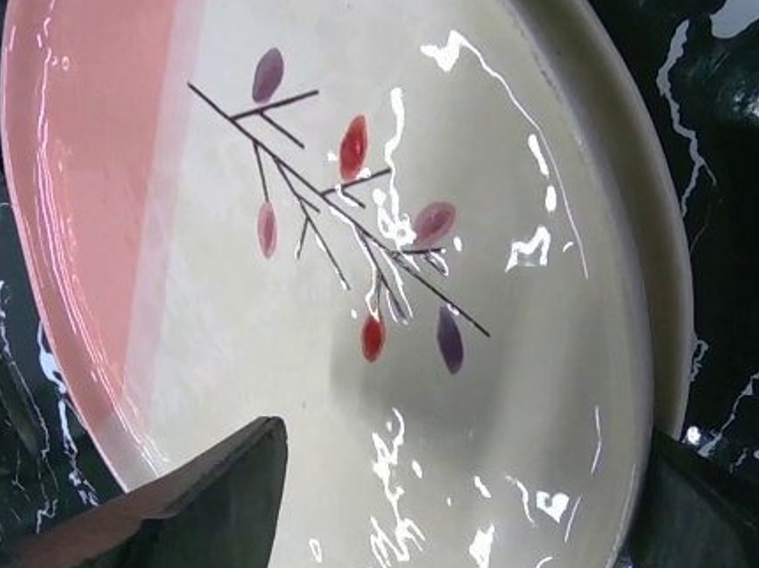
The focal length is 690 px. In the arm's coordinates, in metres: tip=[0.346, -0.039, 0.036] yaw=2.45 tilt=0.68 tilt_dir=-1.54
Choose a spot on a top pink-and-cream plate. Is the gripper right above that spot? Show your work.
Top pink-and-cream plate: at (313, 182)
Going straight down, the gripper lands at: (447, 433)
Error right in the image ≈ -0.035 m
Error up in the image ≈ 0.050 m
Image right, in the arm's axes = (cos(yaw), sin(yaw)) = (cos(2.45), sin(2.45)) = (-0.770, 0.638)
Image up, in the arm's axes = (-sin(yaw), cos(yaw)) = (-0.638, -0.770)
Move = error right · image right + error up · image up = -0.035 · (-0.770, 0.638) + 0.050 · (-0.638, -0.770) = (-0.005, -0.061) m
Target = tip + move = (0.346, -0.039) + (-0.005, -0.061) = (0.341, -0.100) m
Length of the move = √((-0.005)² + (-0.061)²) = 0.061 m
Lined up (within 0.02 m)? 0.061 ≥ 0.02, so no
